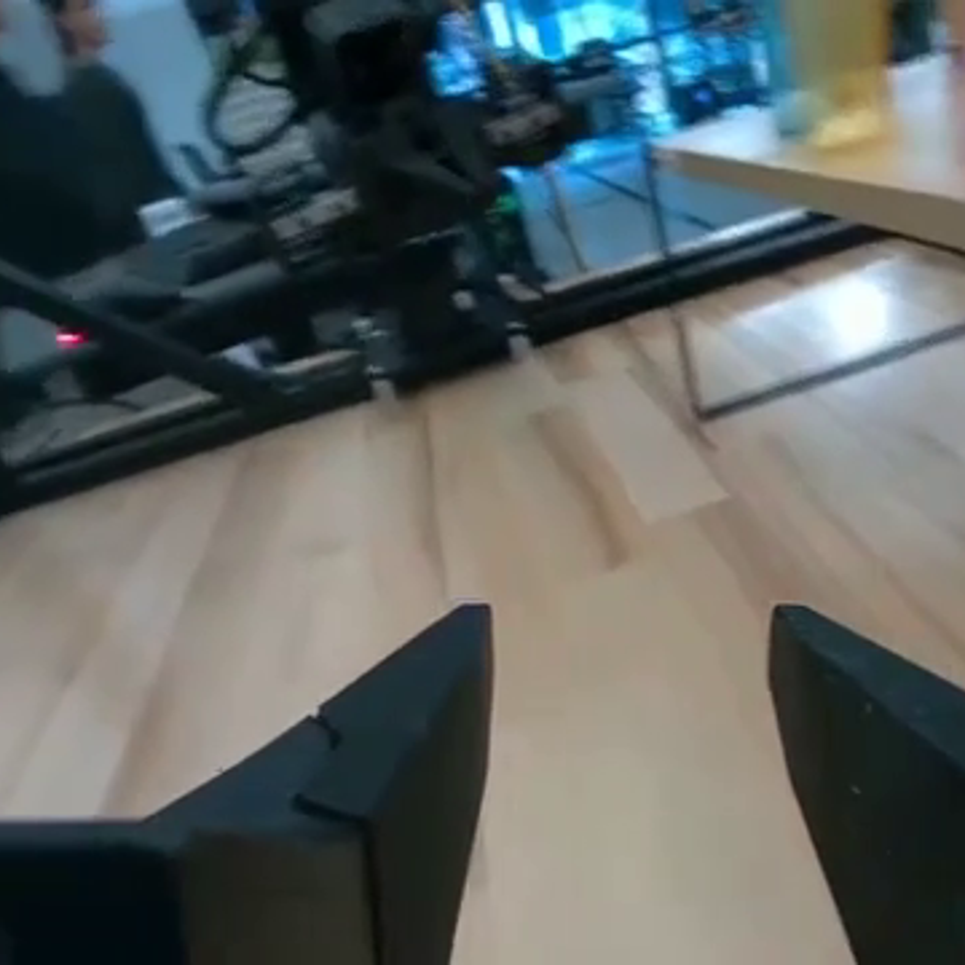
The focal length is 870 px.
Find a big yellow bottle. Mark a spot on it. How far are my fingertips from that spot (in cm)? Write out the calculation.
Where the fingertips would meet: pixel (649, 635), depth ≈ 10.9 cm
Big yellow bottle: pixel (829, 103), depth ≈ 31.7 cm
Ahead = object depth − fingertip depth = 31.7 − 10.9 = 20.8 cm
Right of the fingertips ≈ 8.6 cm
Down from the fingertips ≈ -16.0 cm
Total distance = √(ahead² + right² + down²) = √(20.8² + 8.6² + (-16.0)²) = 27.6 cm
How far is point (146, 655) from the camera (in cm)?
41.0
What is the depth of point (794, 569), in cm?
33.9
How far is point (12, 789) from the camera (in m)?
0.343
